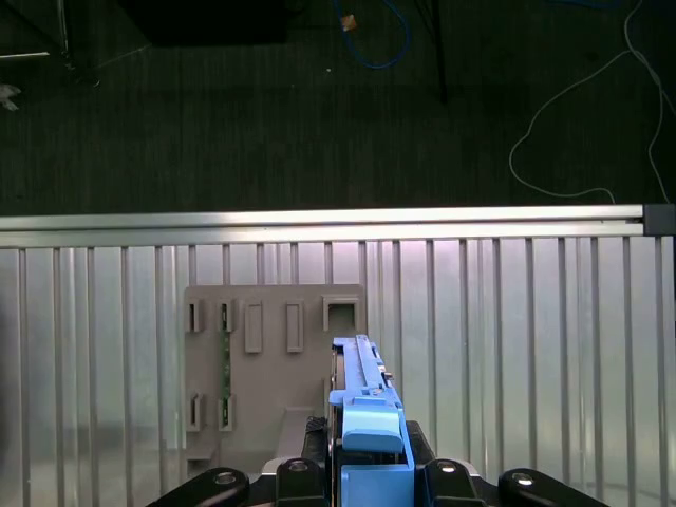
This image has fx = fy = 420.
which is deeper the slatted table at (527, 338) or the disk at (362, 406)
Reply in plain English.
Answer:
From the camera's viewpoint, the farther of the slatted table at (527, 338) and the disk at (362, 406) is the slatted table.
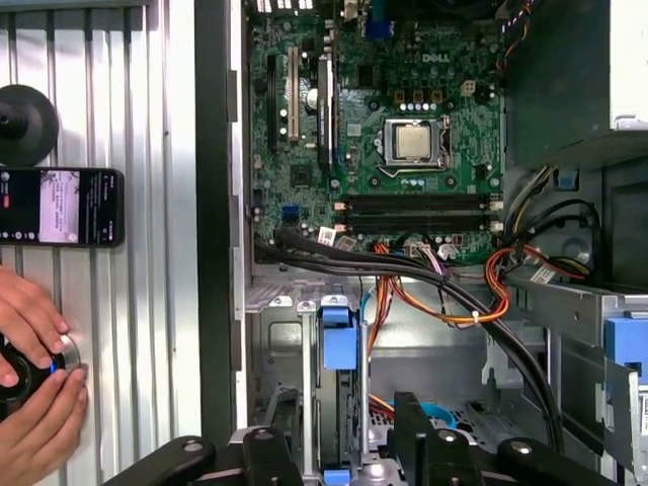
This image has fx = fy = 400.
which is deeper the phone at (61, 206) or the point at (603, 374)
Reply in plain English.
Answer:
From the camera's viewpoint, the farther of the phone at (61, 206) and the point at (603, 374) is the phone at (61, 206).
